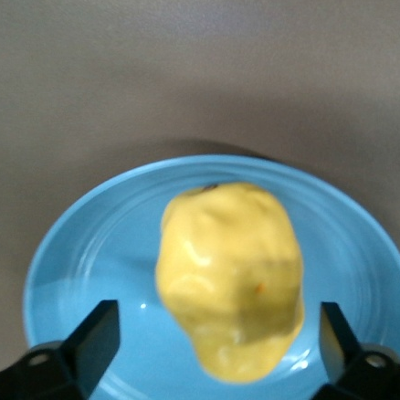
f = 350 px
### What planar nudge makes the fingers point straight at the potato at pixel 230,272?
0.2 inches to the right, then 1.2 inches up

